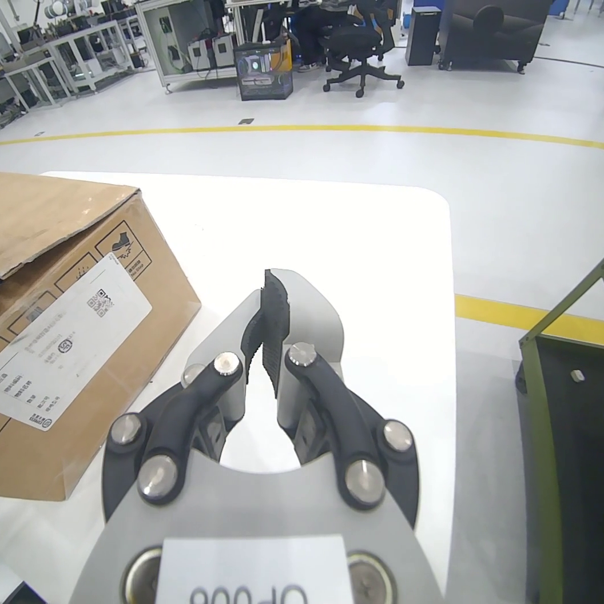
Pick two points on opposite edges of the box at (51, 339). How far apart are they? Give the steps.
Physical span ≈ 27.7 cm
Edges: (33, 498), (70, 180)
Span in pixels = sqrt((70 - 33)^2 + (498 - 180)^2) = 320 px
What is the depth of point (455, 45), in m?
2.312
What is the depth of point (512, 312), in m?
0.934
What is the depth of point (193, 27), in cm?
277.2
